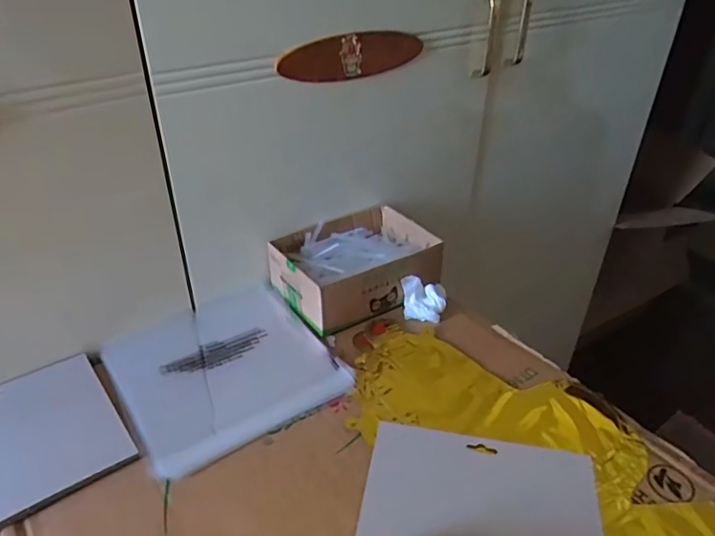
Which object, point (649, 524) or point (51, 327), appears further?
point (51, 327)

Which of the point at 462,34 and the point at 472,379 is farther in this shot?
the point at 462,34

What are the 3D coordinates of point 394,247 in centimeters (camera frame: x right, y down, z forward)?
(4.9, -2.8, 73.7)

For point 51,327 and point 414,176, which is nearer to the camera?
point 51,327

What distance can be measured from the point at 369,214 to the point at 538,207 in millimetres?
670

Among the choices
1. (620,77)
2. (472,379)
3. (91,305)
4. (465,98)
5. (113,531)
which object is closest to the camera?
(113,531)

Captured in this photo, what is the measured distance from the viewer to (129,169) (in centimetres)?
69.5

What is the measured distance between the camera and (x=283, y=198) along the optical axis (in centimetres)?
73.3

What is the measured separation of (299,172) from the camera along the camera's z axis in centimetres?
73.0

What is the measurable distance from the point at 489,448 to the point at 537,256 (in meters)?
0.910

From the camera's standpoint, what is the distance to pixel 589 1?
1101mm

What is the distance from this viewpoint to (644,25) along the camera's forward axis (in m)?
1.044

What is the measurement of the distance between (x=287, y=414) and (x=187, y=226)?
287 millimetres

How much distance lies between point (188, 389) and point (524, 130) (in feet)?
3.142

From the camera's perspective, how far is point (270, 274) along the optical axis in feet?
2.352

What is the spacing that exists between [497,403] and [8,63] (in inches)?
40.12

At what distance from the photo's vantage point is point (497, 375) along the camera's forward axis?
0.603m

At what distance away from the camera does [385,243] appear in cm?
74.3

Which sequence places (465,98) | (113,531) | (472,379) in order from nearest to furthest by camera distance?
(113,531), (472,379), (465,98)

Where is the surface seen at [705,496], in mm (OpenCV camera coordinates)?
(305, 201, 485)

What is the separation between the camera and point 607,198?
1.229 m

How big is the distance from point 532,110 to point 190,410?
982 millimetres

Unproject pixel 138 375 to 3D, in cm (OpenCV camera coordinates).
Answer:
(-23.0, 11.3, 58.1)
